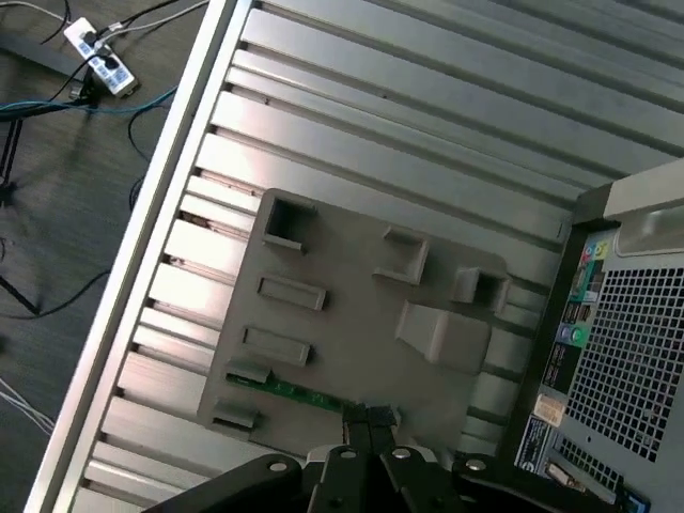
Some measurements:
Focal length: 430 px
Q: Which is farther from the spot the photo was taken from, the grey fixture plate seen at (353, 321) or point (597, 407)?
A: grey fixture plate seen at (353, 321)
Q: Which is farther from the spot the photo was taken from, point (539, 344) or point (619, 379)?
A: point (539, 344)
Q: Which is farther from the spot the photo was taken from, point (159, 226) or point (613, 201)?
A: point (159, 226)
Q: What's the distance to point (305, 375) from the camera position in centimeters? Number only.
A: 35.2
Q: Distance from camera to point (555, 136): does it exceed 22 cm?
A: Yes.
